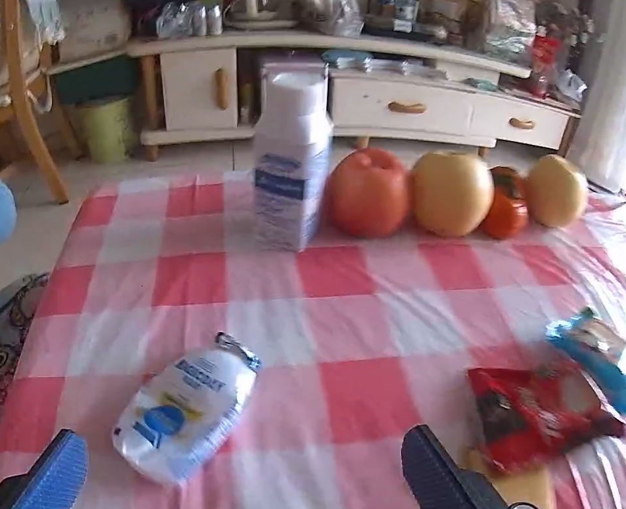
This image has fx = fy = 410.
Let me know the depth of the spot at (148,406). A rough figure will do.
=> 0.20 m.
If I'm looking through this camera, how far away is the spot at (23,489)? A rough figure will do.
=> 0.06 m.
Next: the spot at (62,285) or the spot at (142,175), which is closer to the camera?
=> The spot at (62,285).
